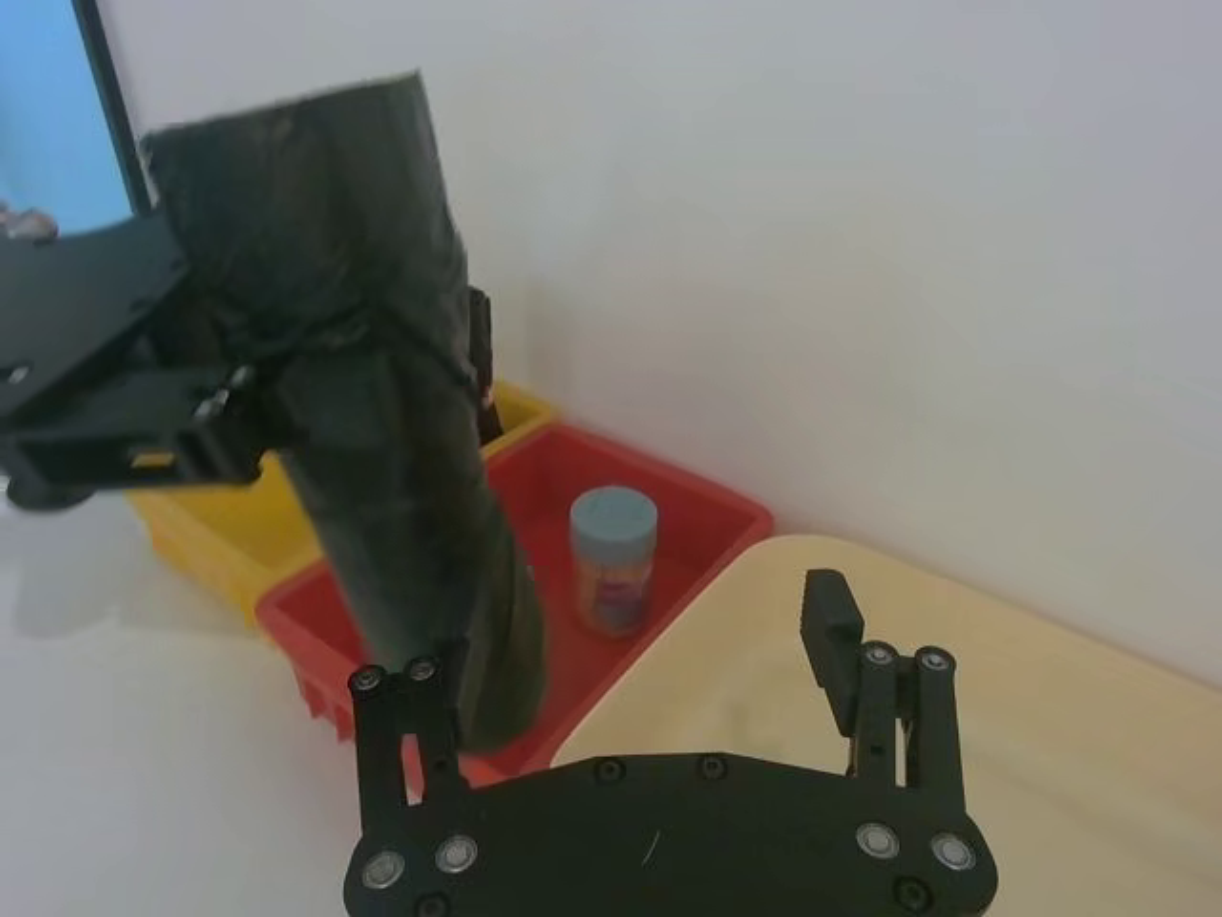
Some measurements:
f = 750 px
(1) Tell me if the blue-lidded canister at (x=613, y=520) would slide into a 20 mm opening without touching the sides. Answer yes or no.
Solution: no
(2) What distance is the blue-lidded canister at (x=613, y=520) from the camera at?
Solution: About 0.415 m.
